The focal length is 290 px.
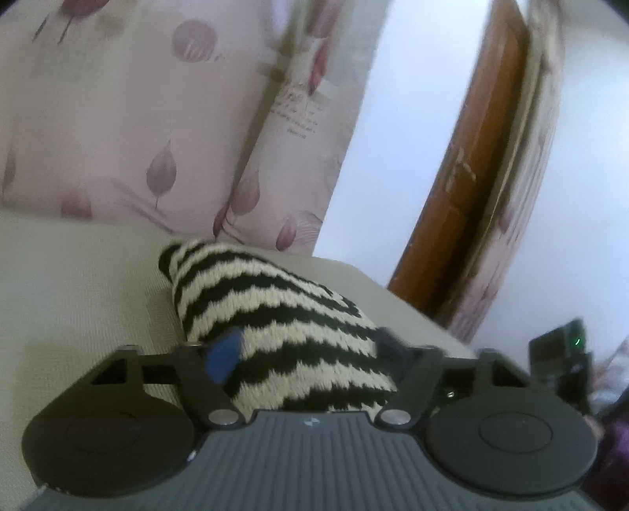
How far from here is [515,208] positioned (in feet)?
3.52

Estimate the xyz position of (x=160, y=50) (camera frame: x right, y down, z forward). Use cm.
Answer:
(-22.7, -31.5, 30.8)

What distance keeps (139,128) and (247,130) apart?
0.19m

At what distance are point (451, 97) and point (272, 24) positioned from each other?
0.65 m

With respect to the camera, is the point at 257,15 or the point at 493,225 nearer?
the point at 257,15

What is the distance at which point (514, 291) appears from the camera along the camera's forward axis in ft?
4.09

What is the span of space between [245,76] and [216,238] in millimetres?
309

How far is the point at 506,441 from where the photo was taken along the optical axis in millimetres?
42

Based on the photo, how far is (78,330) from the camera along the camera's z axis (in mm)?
167

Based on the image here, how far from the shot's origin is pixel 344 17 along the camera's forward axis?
0.43 meters

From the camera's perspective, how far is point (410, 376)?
77mm

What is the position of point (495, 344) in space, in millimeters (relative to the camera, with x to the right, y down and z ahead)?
(996, 464, 1293)

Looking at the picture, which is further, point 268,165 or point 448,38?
point 448,38

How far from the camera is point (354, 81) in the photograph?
534 mm

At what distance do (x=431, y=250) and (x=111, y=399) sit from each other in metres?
1.14

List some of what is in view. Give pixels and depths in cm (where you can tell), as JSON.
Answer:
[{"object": "black-and-cream zigzag knit garment", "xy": [283, 314]}, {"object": "brown door", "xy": [472, 197], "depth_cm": 108.9}, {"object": "pale curtain", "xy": [157, 138], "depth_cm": 39.2}]

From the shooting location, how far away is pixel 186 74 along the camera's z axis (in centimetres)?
36.3

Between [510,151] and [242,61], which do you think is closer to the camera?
[242,61]
